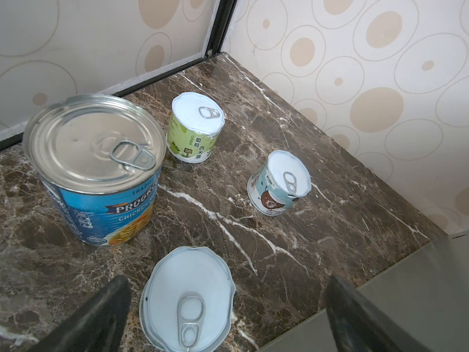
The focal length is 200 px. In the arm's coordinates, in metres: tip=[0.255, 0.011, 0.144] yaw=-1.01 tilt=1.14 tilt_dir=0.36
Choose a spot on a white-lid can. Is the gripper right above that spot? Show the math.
White-lid can: pixel (188, 301)
Where the gripper would land: (183, 306)
Gap right in the picture ~ 0.004 m
Gap up in the picture ~ 0.004 m
Picture right, in the arm's axes = (cos(yaw), sin(yaw)) = (cos(-1.01), sin(-1.01)) = (0.532, -0.847)
Picture up, in the arm's axes = (-sin(yaw), cos(yaw)) = (0.847, 0.532)
Move = gap right * picture right + gap up * picture up = 0.004 * (0.532, -0.847) + 0.004 * (0.847, 0.532) = (0.006, -0.001) m
Target = tip + move = (0.255, 0.011) + (0.006, -0.001) = (0.261, 0.010) m
Length of the move = sqrt(0.006**2 + (-0.001)**2) = 0.006 m
Lined up (within 0.02 m)? 0.006 < 0.02, so yes
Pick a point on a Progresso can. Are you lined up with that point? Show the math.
Progresso can: pixel (93, 158)
Where the gripper would land: (183, 306)
Gap right in the picture ~ -0.083 m
Gap up in the picture ~ 0.076 m
Picture right, in the arm's axes = (cos(yaw), sin(yaw)) = (cos(-1.01), sin(-1.01)) = (0.532, -0.847)
Picture up, in the arm's axes = (-sin(yaw), cos(yaw)) = (0.847, 0.532)
Move = gap right * picture right + gap up * picture up = -0.083 * (0.532, -0.847) + 0.076 * (0.847, 0.532) = (0.020, 0.111) m
Target = tip + move = (0.255, 0.011) + (0.020, 0.111) = (0.275, 0.122) m
Length of the move = sqrt(0.020**2 + 0.111**2) = 0.113 m
Lined up (within 0.02 m)? 0.113 >= 0.02, so no
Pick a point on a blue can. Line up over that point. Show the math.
Blue can: pixel (279, 182)
Where the gripper would land: (183, 306)
Gap right in the picture ~ 0.113 m
Gap up in the picture ~ 0.135 m
Picture right, in the arm's axes = (cos(yaw), sin(yaw)) = (cos(-1.01), sin(-1.01)) = (0.532, -0.847)
Picture up, in the arm's axes = (-sin(yaw), cos(yaw)) = (0.847, 0.532)
Move = gap right * picture right + gap up * picture up = 0.113 * (0.532, -0.847) + 0.135 * (0.847, 0.532) = (0.174, -0.024) m
Target = tip + move = (0.255, 0.011) + (0.174, -0.024) = (0.429, -0.013) m
Length of the move = sqrt(0.174**2 + (-0.024)**2) = 0.176 m
Already lined up (within 0.02 m)? 0.176 >= 0.02, so no
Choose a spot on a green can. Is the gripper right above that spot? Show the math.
Green can: pixel (195, 128)
Where the gripper would land: (183, 306)
Gap right in the picture ~ -0.007 m, ignoring height (the point only appears right of the landing spot because of the viewpoint)
Gap up in the picture ~ 0.185 m
Picture right, in the arm's axes = (cos(yaw), sin(yaw)) = (cos(-1.01), sin(-1.01)) = (0.532, -0.847)
Picture up, in the arm's axes = (-sin(yaw), cos(yaw)) = (0.847, 0.532)
Move = gap right * picture right + gap up * picture up = -0.007 * (0.532, -0.847) + 0.185 * (0.847, 0.532) = (0.153, 0.104) m
Target = tip + move = (0.255, 0.011) + (0.153, 0.104) = (0.408, 0.115) m
Length of the move = sqrt(0.153**2 + 0.104**2) = 0.185 m
Lined up (within 0.02 m)? 0.185 >= 0.02, so no
